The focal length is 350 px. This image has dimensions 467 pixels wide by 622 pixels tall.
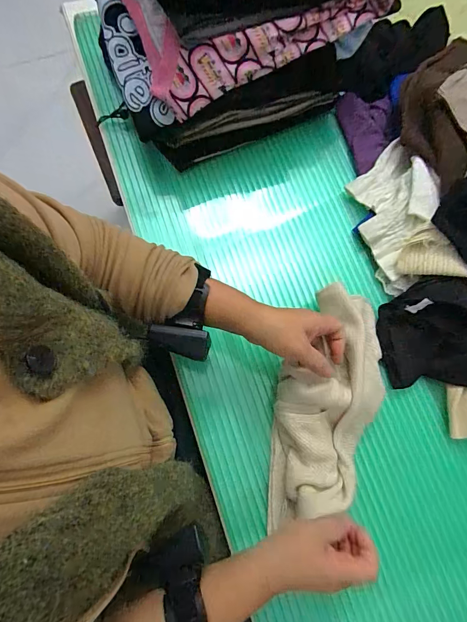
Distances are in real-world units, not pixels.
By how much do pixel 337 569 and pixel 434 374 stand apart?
0.915 ft

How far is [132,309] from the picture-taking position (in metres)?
0.387

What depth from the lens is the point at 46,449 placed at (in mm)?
191

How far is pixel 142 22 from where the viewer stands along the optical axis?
1.444 ft

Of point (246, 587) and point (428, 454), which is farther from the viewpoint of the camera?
point (428, 454)

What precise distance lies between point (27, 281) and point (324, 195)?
475 millimetres

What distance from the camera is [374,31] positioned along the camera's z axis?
64.6 cm

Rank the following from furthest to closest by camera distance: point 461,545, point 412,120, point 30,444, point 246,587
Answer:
point 412,120
point 461,545
point 246,587
point 30,444

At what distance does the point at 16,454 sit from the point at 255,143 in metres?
0.556

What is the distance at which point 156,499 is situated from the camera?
0.287 metres

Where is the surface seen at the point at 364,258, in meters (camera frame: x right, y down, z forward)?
(0.202, -0.080, 0.547)

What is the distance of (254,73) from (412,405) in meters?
0.500

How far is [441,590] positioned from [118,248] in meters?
0.578

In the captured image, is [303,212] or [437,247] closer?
[437,247]

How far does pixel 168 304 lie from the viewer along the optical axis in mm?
379

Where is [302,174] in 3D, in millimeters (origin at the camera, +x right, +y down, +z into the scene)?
(110, -221, 571)

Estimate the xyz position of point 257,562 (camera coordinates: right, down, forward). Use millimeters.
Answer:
(23, 246, 338)

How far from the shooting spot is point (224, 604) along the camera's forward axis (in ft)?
1.042

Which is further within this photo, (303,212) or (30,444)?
(303,212)

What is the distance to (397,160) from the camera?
0.543m

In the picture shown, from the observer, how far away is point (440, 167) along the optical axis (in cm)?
51.1

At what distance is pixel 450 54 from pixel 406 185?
260 mm

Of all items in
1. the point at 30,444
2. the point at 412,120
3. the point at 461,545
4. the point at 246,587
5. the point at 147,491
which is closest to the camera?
the point at 30,444
